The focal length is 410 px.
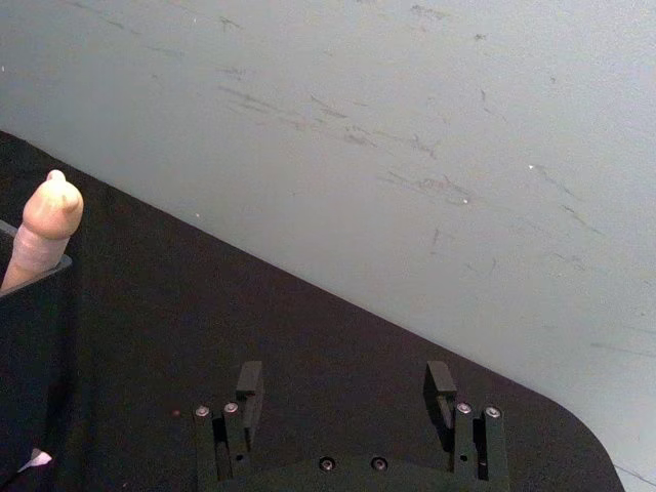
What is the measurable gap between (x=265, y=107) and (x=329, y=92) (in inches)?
2.67

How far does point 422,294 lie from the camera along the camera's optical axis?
16.90 inches

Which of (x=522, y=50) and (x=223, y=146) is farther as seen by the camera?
(x=223, y=146)

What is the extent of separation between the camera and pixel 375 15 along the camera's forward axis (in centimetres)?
34.9

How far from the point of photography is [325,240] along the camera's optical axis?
438mm

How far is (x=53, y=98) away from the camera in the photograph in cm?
47.4

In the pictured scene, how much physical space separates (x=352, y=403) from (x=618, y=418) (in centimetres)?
30.3

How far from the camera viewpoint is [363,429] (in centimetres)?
30.7

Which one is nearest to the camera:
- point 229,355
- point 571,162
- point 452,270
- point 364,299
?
point 229,355

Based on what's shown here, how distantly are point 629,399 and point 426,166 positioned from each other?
31.6cm

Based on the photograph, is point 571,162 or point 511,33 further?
point 571,162

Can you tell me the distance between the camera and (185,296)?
362mm

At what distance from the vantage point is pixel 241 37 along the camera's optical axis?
0.388m

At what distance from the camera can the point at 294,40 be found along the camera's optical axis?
37.5 cm

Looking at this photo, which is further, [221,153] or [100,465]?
[221,153]

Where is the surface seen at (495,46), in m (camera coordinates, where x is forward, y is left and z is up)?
(0.333, -0.141, 0.166)

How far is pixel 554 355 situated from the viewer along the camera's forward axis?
41.3cm

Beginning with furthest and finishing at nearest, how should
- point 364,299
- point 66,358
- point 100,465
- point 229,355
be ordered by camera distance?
1. point 364,299
2. point 229,355
3. point 66,358
4. point 100,465

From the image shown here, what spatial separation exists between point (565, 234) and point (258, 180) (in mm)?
306

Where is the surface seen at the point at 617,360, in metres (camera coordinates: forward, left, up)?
(0.397, -0.290, -0.113)

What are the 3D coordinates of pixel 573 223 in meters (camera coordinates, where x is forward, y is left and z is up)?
(0.365, -0.225, 0.020)

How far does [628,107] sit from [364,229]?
0.246m

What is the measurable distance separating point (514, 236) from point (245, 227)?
0.282m
